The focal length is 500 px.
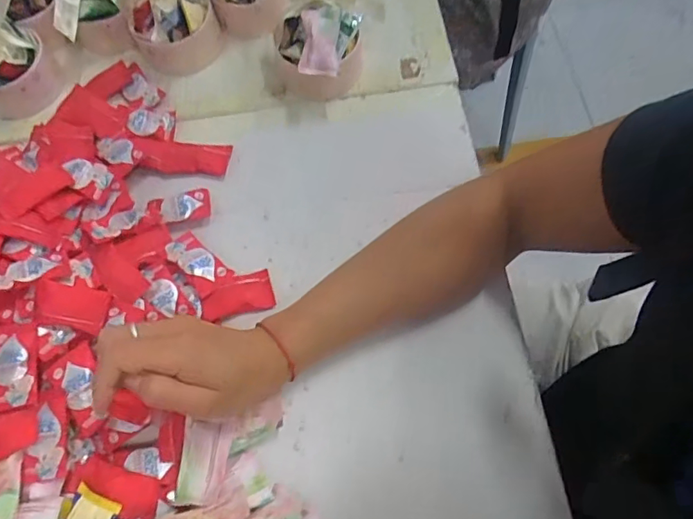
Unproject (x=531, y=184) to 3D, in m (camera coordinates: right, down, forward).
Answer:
(0.129, -0.053, 0.350)

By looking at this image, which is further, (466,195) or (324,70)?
(324,70)

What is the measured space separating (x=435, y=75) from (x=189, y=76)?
253mm

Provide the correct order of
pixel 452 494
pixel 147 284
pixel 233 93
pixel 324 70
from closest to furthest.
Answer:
pixel 452 494 → pixel 147 284 → pixel 324 70 → pixel 233 93

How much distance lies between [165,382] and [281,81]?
324mm

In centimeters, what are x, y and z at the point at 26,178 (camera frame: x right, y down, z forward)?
(-26.9, -6.8, 42.2)

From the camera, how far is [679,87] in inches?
79.28

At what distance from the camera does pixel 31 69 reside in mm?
491

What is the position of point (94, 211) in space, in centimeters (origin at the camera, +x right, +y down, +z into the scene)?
(-21.9, -4.2, 43.6)

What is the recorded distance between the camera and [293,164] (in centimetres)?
47.1

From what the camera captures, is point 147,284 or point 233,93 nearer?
point 147,284

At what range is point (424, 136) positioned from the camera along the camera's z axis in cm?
47.9

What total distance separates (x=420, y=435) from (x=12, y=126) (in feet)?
1.64

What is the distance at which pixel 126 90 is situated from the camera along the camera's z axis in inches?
20.17

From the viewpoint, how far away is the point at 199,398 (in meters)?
0.32

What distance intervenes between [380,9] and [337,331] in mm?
334

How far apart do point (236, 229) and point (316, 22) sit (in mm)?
201

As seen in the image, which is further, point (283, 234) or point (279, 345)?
point (283, 234)

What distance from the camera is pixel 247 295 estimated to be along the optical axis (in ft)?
1.36

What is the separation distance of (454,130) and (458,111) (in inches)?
0.91

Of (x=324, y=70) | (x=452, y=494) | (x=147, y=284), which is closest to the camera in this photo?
(x=452, y=494)

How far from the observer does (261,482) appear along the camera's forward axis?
357mm

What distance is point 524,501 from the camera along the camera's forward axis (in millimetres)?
354
